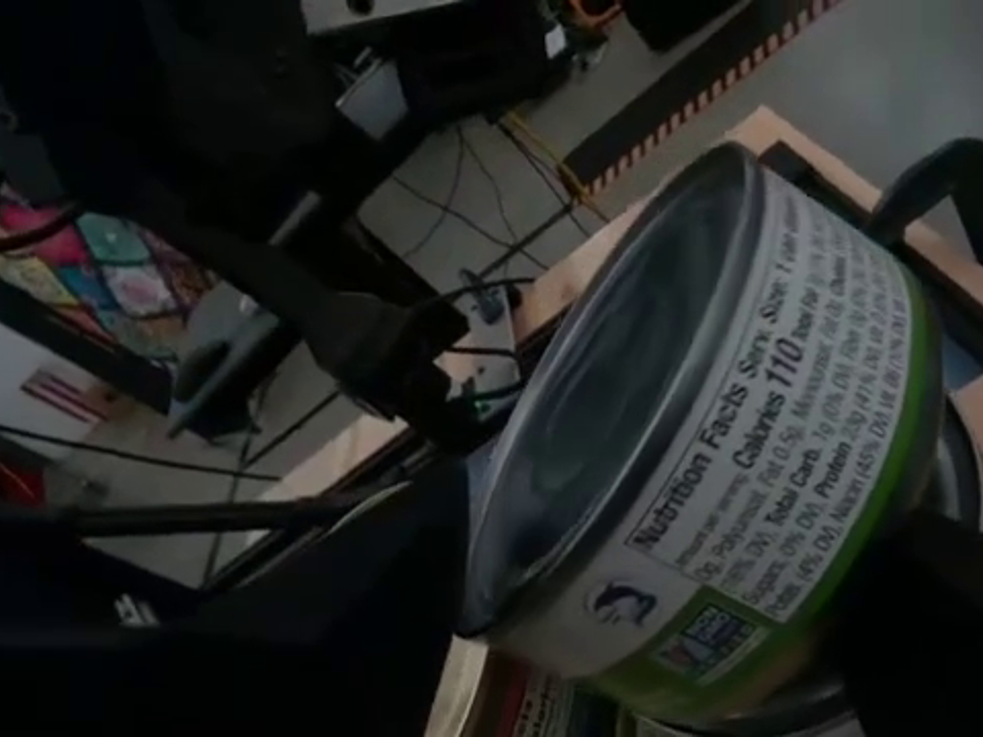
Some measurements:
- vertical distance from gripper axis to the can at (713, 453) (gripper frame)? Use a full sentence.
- Seen from the wrist camera, the can at (713, 453) sits off the gripper axis vertically, at 0.8 inches up.
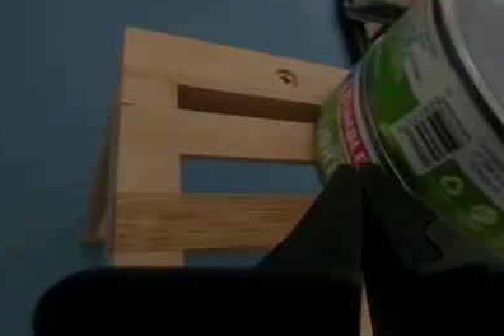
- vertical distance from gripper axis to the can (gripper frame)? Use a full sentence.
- Seen from the wrist camera, the can sits off the gripper axis vertically, at 0.9 inches up.
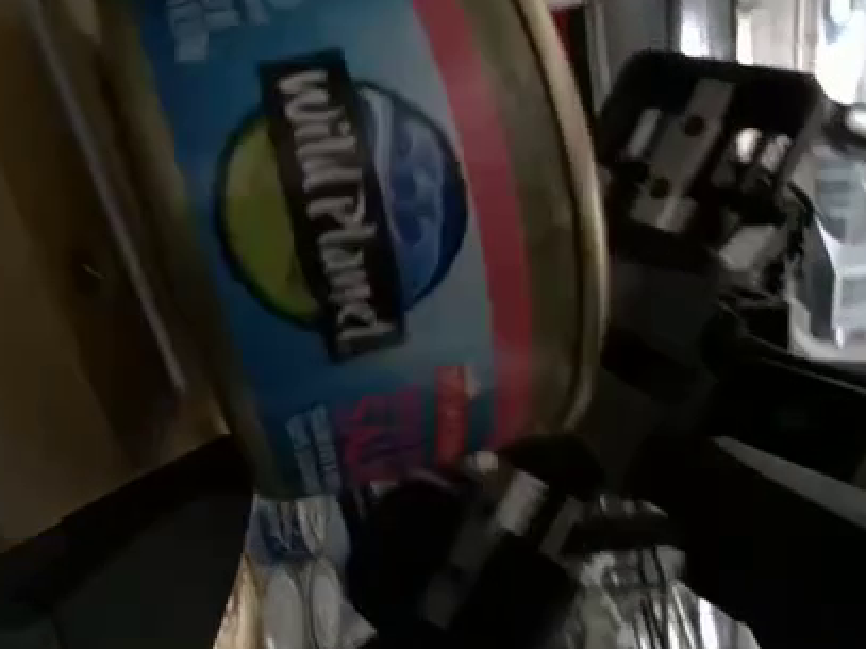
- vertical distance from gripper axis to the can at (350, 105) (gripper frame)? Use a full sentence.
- Seen from the wrist camera, the can at (350, 105) sits off the gripper axis vertically, at 2.1 inches up.
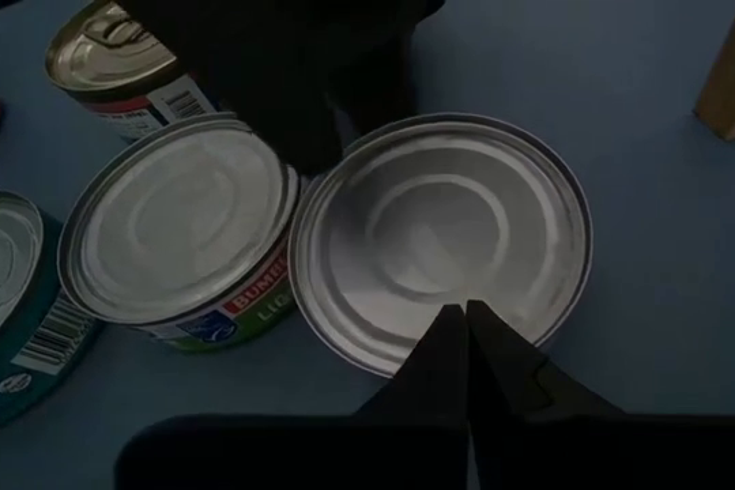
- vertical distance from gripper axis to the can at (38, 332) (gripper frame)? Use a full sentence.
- Seen from the wrist camera, the can at (38, 332) sits off the gripper axis vertically, at 1.1 inches down.
